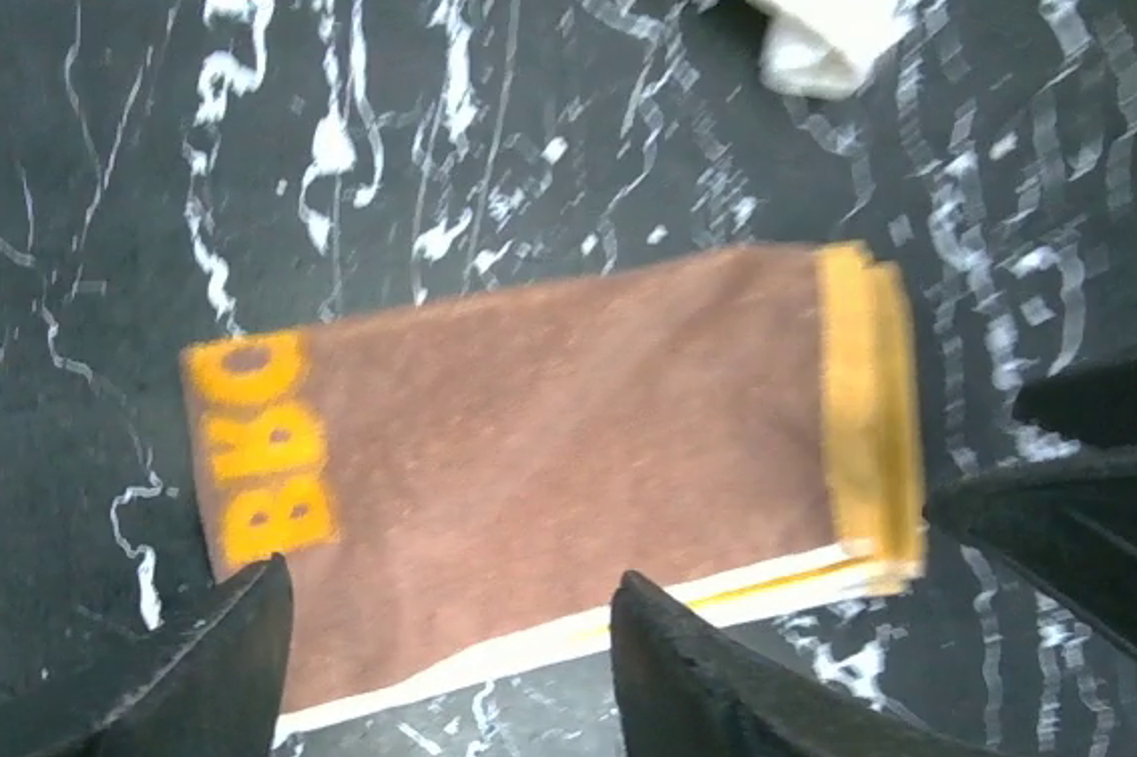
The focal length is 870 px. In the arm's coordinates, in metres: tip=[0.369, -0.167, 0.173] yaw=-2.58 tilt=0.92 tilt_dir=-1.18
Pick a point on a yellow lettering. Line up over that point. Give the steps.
Yellow lettering: pixel (280, 521)
Going straight down, the gripper lands at: (363, 547)
Gap right in the picture ~ -0.027 m
Gap up in the picture ~ 0.009 m
Picture right, in the arm's axes = (cos(yaw), sin(yaw)) = (cos(-2.58), sin(-2.58)) = (-0.846, -0.533)
Picture up, in the arm's axes = (-sin(yaw), cos(yaw)) = (0.533, -0.846)
Move = gap right * picture right + gap up * picture up = -0.027 * (-0.846, -0.533) + 0.009 * (0.533, -0.846) = (0.028, 0.007) m
New position = tip + move = (0.369, -0.167) + (0.028, 0.007) = (0.397, -0.160) m
Distance to move = sqrt(0.028**2 + 0.007**2) = 0.029 m
Lined up already (within 0.02 m)? 0.029 >= 0.02, so no
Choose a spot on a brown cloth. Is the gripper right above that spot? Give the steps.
Brown cloth: pixel (481, 450)
Going straight down, the gripper lands at: (363, 547)
Gap right in the picture ~ 0.039 m
Gap up in the picture ~ 0.032 m
Picture right, in the arm's axes = (cos(yaw), sin(yaw)) = (cos(-2.58), sin(-2.58)) = (-0.846, -0.533)
Picture up, in the arm's axes = (-sin(yaw), cos(yaw)) = (0.533, -0.846)
Move = gap right * picture right + gap up * picture up = 0.039 * (-0.846, -0.533) + 0.032 * (0.533, -0.846) = (-0.016, -0.048) m
New position = tip + move = (0.369, -0.167) + (-0.016, -0.048) = (0.353, -0.215) m
Distance to move = sqrt((-0.016)**2 + (-0.048)**2) = 0.051 m
Lined up (within 0.02 m)? 0.051 >= 0.02, so no
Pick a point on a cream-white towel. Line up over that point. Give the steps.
Cream-white towel: pixel (836, 45)
Going straight down, the gripper lands at: (363, 547)
Gap right in the picture ~ 0.165 m
Gap up in the picture ~ 0.176 m
Picture right, in the arm's axes = (cos(yaw), sin(yaw)) = (cos(-2.58), sin(-2.58)) = (-0.846, -0.533)
Picture up, in the arm's axes = (-sin(yaw), cos(yaw)) = (0.533, -0.846)
Move = gap right * picture right + gap up * picture up = 0.165 * (-0.846, -0.533) + 0.176 * (0.533, -0.846) = (-0.046, -0.237) m
New position = tip + move = (0.369, -0.167) + (-0.046, -0.237) = (0.323, -0.404) m
Distance to move = sqrt((-0.046)**2 + (-0.237)**2) = 0.241 m
Lined up already (within 0.02 m)? 0.241 >= 0.02, so no
